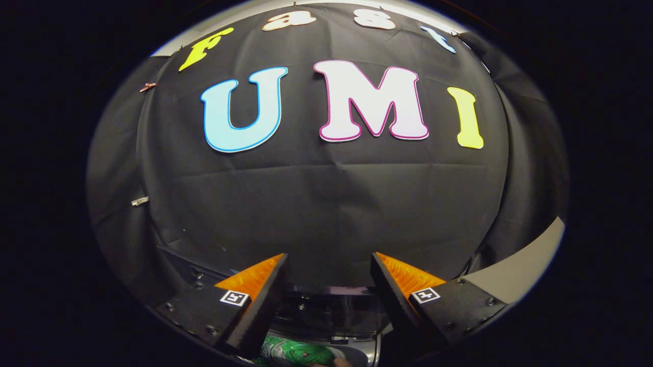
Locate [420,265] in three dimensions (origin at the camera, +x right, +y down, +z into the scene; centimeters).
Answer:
(38.4, 37.4, 57.8)

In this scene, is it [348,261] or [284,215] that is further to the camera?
[348,261]

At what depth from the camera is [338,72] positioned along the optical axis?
1.287 ft

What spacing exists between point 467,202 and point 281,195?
702 millimetres

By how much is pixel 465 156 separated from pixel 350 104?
467mm

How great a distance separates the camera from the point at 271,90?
40.3cm

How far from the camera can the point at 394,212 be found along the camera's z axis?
0.515 m

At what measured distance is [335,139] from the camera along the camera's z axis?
452 mm

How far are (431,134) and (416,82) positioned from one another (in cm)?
22.6

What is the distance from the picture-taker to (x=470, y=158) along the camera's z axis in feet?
1.524

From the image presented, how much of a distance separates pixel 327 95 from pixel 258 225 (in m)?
0.519

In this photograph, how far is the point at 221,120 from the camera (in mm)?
417

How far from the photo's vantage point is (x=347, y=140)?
45.5 centimetres

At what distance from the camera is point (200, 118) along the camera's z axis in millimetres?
407

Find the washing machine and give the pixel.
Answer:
[331, 310]

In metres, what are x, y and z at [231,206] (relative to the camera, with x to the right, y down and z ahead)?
(-0.338, 0.061, 0.494)

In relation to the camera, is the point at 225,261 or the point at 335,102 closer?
the point at 335,102

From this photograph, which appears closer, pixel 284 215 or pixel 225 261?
pixel 284 215
